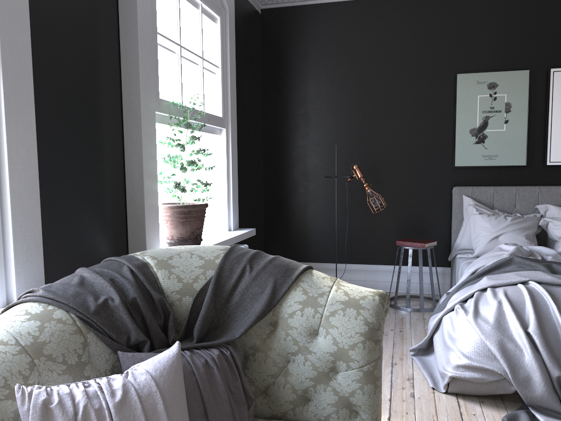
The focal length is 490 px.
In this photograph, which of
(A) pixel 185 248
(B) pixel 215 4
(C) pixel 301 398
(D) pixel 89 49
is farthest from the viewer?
(B) pixel 215 4

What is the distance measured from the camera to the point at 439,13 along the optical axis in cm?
559

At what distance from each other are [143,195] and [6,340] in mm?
1713

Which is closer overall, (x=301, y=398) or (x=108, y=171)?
(x=301, y=398)

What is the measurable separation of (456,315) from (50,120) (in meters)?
2.86

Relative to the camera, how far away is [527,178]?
18.1ft

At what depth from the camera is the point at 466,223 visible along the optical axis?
5443 mm

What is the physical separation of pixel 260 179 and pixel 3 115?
167 inches

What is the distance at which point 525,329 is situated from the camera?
3.07m

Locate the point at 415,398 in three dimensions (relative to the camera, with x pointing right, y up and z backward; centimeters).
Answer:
(88, -116, -316)

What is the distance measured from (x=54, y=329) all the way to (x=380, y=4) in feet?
17.7

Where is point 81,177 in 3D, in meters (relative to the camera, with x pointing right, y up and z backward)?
(-1.12, 0.24, -2.74)

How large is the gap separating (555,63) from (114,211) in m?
4.97

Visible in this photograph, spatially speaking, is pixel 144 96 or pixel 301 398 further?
pixel 144 96

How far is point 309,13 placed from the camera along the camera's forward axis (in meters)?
5.95

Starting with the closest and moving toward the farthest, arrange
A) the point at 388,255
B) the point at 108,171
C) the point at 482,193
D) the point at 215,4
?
1. the point at 108,171
2. the point at 215,4
3. the point at 482,193
4. the point at 388,255

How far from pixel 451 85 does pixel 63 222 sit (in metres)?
4.64

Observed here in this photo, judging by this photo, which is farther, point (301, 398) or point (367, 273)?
point (367, 273)

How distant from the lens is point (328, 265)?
6177 millimetres

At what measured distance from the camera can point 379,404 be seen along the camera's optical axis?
2.03 metres

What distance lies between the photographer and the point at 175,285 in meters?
2.03

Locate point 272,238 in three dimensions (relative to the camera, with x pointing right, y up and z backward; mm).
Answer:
(-111, -241, -6338)

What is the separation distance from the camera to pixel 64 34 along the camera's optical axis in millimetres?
2586
